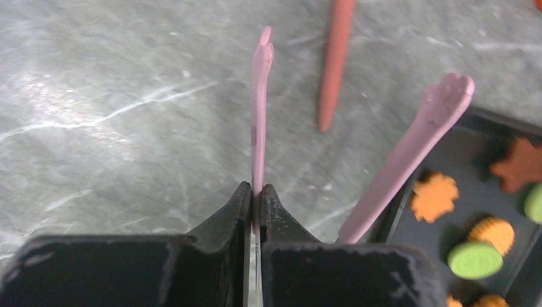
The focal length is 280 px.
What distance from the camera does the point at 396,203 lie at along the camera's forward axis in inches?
8.15

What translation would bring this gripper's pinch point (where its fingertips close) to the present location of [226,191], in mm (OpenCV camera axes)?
(-23, 7, 37)

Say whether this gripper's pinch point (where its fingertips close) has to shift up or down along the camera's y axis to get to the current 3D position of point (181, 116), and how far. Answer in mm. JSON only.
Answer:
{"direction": "up", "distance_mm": 41}

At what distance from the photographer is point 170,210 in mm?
180

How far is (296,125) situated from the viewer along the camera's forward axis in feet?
0.610

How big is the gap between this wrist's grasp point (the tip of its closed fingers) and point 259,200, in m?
0.031

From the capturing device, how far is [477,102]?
0.733 ft

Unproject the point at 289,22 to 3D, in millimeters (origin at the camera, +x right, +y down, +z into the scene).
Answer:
(12, -80, 165)

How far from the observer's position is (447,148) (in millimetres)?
229

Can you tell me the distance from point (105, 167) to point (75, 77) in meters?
0.052

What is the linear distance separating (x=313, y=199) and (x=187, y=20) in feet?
0.473

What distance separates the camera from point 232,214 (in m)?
0.097

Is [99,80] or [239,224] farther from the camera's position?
[99,80]

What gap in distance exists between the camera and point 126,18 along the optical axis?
0.142 meters

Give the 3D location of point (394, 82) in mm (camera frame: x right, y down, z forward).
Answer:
(89, -52, 196)

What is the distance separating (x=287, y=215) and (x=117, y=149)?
4.57 inches

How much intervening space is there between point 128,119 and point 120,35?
0.045 m

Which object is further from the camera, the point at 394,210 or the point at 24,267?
the point at 394,210

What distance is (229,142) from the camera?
17.7 cm

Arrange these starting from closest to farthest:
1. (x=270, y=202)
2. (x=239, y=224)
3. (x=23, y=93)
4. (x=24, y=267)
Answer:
(x=24, y=267), (x=239, y=224), (x=270, y=202), (x=23, y=93)

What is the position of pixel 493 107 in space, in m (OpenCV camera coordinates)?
(0.188, -0.041, 0.229)

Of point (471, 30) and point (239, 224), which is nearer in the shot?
point (239, 224)

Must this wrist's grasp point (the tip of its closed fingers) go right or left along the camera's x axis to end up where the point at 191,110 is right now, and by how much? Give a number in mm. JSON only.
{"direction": "left", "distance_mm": 41}

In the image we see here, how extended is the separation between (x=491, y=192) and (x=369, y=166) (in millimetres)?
146

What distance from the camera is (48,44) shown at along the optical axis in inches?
5.38

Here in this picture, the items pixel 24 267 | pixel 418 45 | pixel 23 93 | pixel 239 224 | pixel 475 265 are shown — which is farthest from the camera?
pixel 475 265

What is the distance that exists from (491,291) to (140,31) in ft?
1.396
